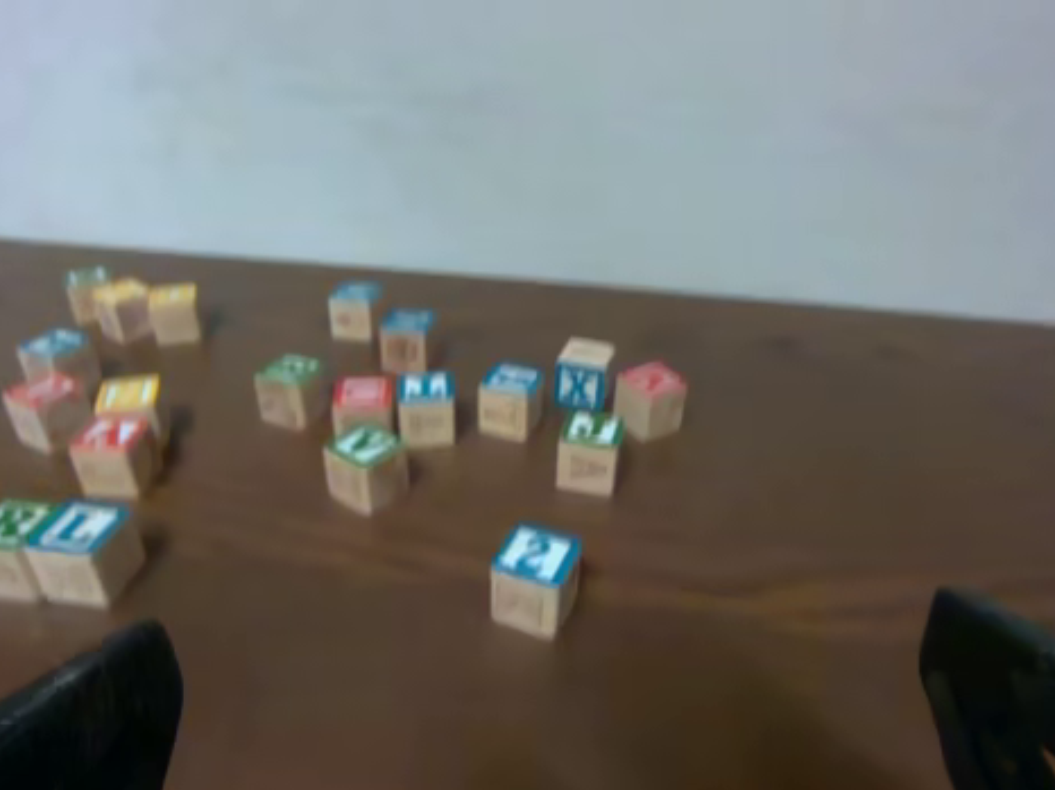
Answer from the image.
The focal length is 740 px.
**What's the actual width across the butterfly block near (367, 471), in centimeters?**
4.5

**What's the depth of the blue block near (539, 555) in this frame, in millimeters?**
302

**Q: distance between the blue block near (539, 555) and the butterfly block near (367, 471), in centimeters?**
10.1

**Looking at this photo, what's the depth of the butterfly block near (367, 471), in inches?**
13.9

